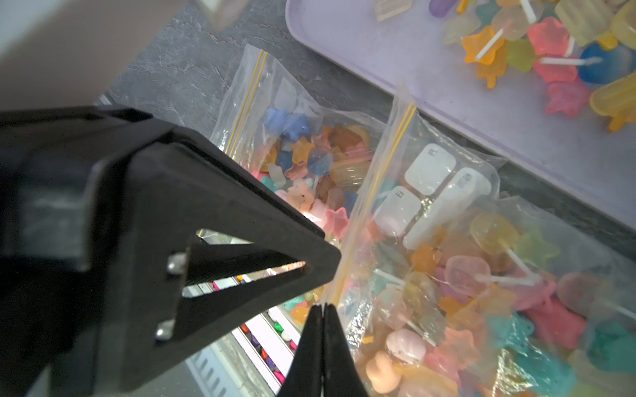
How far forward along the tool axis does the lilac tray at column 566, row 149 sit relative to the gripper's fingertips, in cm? Around 6.6 cm
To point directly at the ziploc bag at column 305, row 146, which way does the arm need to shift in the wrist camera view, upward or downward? Up
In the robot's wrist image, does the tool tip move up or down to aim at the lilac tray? Up
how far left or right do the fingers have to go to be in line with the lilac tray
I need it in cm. 14.4 cm right
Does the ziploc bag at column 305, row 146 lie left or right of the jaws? Left
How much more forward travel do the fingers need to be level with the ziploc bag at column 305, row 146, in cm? Around 11.3 cm
